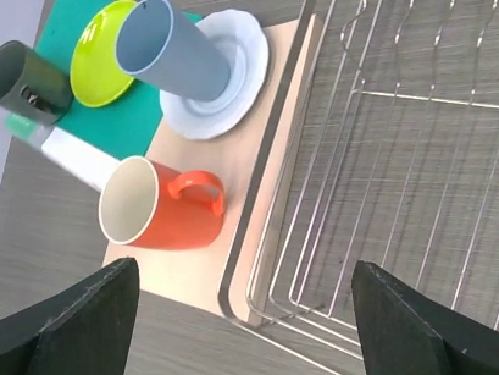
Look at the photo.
What's the distance from the claw tips to the dish rack @ 467,155? Roughly is fine.
30 cm
what's the side-to-side gap from the fingers to the orange mug @ 159,200
Roughly is fine.
8 cm left
Still short of the orange mug @ 159,200 after the jaws advance 9 cm straight ahead?
Yep
